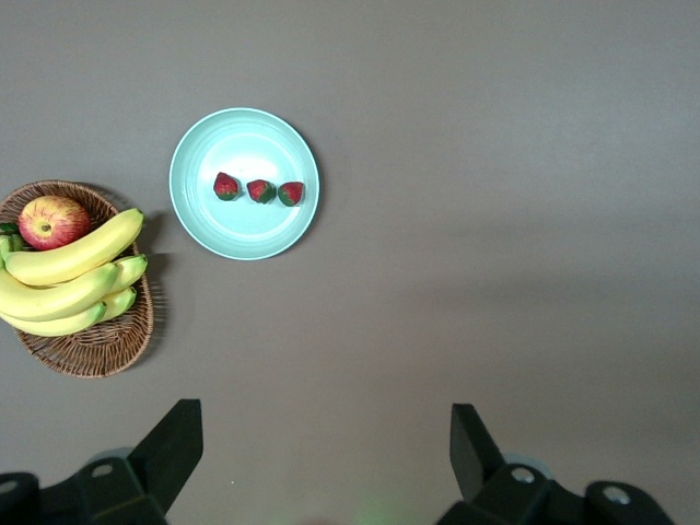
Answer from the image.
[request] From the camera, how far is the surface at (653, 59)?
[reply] 55.0cm
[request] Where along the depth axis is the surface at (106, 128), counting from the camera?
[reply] 56.8cm
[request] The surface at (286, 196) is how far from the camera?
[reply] 55.9cm
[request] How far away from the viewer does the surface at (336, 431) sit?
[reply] 65.4cm
